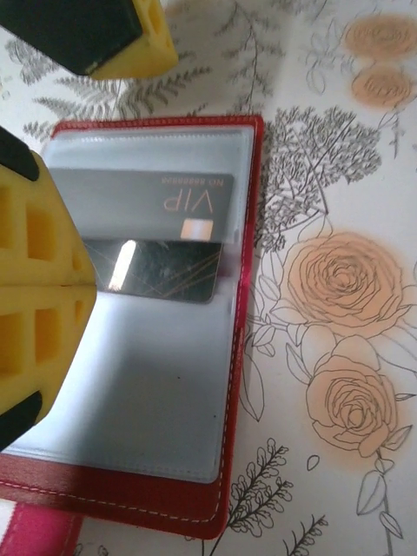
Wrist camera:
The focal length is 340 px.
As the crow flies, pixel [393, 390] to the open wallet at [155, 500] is 0.076 meters.
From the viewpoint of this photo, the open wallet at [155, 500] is 0.094 meters away.
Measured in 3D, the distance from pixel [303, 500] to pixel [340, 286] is 0.066 meters.
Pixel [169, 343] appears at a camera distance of 0.115 meters.
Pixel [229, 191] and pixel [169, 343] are 0.068 meters apart.
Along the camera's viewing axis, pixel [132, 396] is 0.108 meters out.
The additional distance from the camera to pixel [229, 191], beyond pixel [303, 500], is 0.051 meters.
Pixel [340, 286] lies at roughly 0.118 meters from the camera.
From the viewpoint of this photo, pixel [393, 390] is 0.101 meters away.
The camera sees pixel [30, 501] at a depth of 0.098 meters.
